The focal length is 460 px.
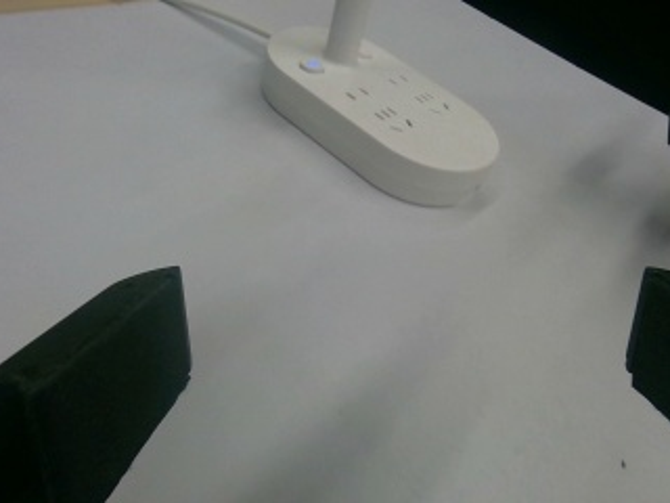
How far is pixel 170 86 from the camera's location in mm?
307

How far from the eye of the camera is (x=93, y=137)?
0.260m

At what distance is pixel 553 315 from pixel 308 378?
0.468ft

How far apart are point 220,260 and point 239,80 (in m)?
0.165

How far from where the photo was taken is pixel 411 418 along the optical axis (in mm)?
189

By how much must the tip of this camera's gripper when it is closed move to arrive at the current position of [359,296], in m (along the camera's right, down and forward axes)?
(-0.005, 0.015, 0.113)

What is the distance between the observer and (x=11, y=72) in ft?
0.924

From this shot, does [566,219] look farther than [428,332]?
Yes

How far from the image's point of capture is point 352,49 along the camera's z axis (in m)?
0.302

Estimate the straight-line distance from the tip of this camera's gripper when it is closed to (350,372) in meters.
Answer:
0.097

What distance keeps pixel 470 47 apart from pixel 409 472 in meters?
0.430

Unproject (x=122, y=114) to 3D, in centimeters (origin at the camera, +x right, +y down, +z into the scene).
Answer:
(-12.5, -8.1, 27.7)

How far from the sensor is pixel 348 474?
170 millimetres

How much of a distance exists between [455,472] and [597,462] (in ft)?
0.229

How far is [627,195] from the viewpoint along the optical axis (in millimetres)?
341

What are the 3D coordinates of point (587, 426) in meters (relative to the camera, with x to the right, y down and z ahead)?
(0.117, 0.081, 0.202)

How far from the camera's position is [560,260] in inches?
10.79

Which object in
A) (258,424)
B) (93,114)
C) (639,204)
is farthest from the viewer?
(639,204)

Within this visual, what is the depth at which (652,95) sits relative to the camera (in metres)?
0.553

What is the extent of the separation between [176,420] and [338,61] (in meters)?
0.242

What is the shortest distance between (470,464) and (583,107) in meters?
0.385

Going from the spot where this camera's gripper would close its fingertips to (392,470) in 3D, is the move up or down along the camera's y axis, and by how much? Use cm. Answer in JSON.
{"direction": "down", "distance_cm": 7.7}

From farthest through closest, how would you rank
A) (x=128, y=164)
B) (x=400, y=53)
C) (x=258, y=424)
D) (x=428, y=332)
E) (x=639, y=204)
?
1. (x=400, y=53)
2. (x=639, y=204)
3. (x=128, y=164)
4. (x=428, y=332)
5. (x=258, y=424)

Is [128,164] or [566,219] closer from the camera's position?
[128,164]

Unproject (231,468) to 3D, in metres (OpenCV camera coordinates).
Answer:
(-0.037, 0.078, 0.165)

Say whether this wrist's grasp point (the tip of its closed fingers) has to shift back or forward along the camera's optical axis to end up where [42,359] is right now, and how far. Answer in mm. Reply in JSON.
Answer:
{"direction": "back", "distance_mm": 53}

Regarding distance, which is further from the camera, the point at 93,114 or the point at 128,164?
the point at 93,114
